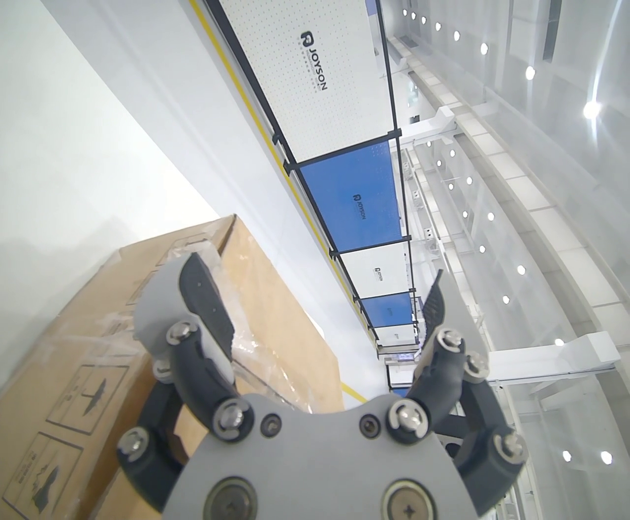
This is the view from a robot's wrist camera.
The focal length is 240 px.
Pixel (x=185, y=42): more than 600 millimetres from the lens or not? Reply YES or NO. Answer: YES.
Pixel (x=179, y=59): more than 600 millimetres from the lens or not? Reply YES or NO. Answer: YES.
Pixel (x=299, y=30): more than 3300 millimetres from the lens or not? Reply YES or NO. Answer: NO.
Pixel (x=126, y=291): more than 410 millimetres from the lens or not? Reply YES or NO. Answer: NO.
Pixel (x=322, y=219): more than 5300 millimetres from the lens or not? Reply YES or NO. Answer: NO.
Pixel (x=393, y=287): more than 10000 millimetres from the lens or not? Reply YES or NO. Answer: NO.
